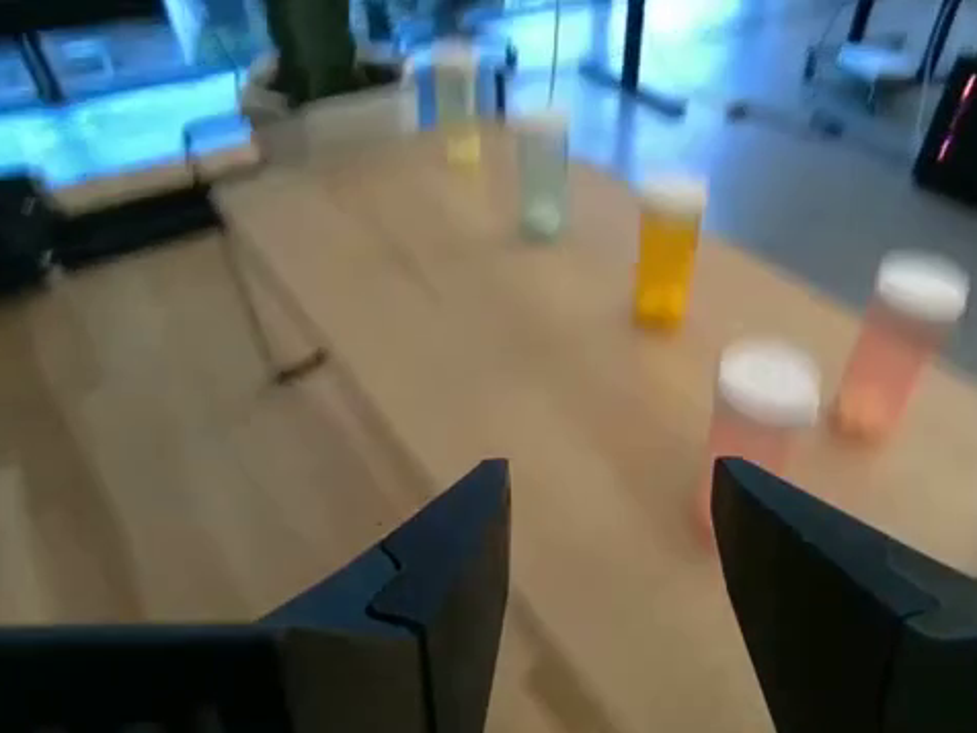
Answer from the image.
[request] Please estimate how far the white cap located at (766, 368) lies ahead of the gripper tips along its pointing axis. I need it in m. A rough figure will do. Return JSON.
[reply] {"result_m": 0.07}
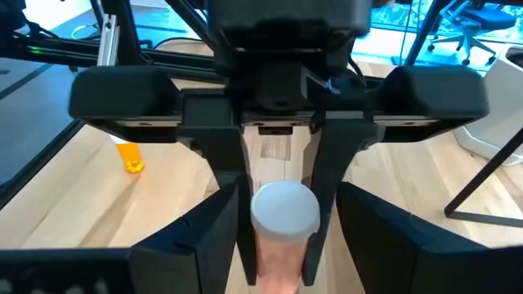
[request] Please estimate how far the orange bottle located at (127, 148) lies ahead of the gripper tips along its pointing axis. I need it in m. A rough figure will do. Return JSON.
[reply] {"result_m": 0.20}
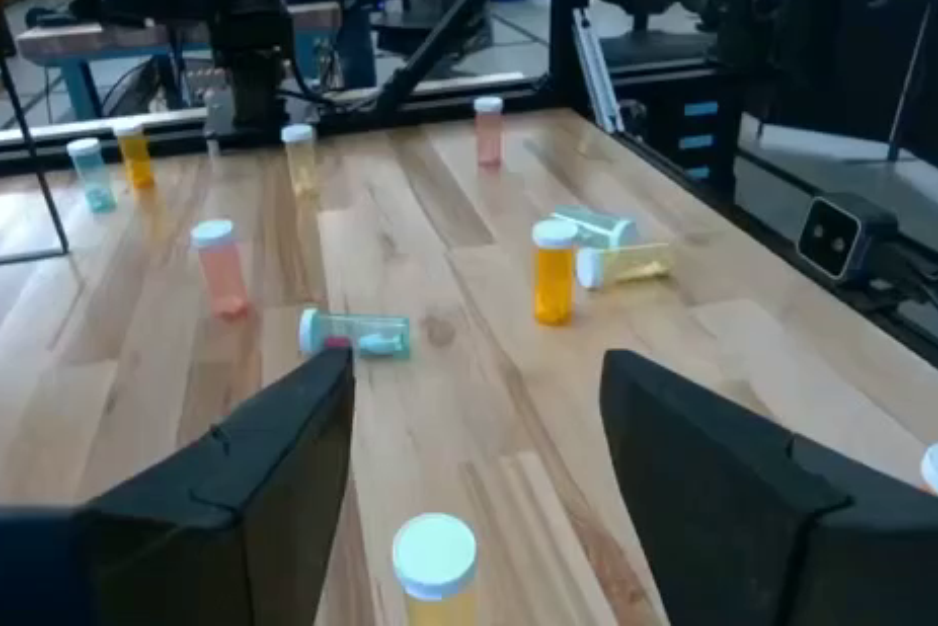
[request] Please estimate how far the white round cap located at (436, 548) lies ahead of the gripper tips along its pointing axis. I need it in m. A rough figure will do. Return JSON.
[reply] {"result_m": 0.07}
